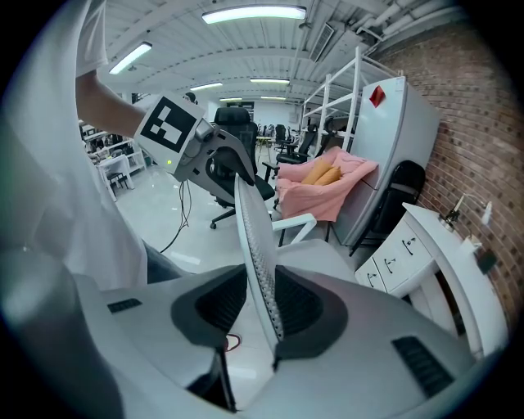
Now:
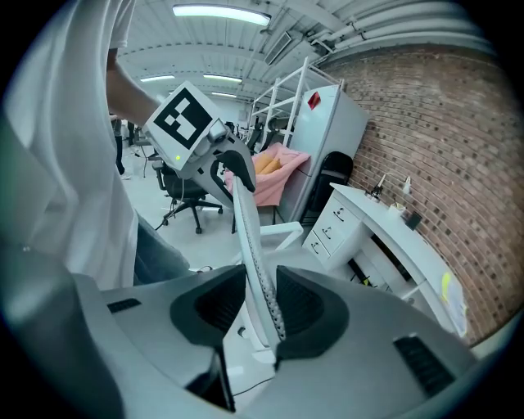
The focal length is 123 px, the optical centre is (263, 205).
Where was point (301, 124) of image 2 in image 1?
[363, 125]
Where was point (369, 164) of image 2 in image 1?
[443, 179]
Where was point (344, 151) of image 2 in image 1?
[416, 161]
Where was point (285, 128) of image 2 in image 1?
[344, 129]
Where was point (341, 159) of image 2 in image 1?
[413, 170]
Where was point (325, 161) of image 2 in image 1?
[395, 172]
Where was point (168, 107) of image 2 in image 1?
moved
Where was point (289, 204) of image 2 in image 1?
[348, 221]
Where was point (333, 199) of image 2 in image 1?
[404, 223]
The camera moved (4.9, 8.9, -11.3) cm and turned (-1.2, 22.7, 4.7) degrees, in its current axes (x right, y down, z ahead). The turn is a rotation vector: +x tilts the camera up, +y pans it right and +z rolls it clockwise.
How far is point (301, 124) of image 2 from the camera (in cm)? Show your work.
Same point in image 1: (363, 125)
Lens distortion: too large to triangulate
Depth ≈ 115.9 cm
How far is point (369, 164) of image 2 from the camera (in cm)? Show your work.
Same point in image 1: (443, 179)
Lens distortion: too large to triangulate
Depth ≈ 102.0 cm
